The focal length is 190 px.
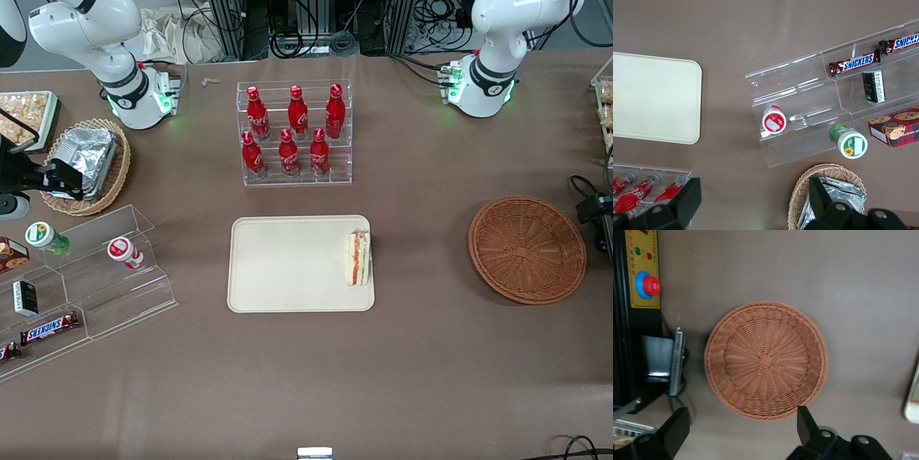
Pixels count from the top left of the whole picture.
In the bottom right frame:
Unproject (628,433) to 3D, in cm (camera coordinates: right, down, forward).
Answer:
(-39.2, 24.2, 52.1)

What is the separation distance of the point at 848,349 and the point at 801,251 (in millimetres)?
268

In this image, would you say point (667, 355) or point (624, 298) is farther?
point (667, 355)

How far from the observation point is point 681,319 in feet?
1.58

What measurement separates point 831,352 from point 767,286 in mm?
235

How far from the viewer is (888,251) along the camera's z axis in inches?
17.06

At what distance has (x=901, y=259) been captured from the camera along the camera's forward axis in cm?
43.5

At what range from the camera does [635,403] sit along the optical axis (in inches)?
15.42

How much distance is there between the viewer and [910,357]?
479 millimetres

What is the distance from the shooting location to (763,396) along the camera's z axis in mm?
497

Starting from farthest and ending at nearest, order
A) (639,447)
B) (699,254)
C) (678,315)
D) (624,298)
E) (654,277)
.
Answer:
1. (678,315)
2. (699,254)
3. (654,277)
4. (624,298)
5. (639,447)

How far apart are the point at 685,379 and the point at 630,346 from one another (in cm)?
17.3

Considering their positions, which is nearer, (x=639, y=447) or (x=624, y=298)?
(x=639, y=447)

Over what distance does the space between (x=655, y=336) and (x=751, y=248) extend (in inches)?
11.92

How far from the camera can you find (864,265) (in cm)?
44.0

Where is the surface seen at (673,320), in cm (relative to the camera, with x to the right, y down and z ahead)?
(-24.5, -6.9, 48.2)

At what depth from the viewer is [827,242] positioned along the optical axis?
43.4cm
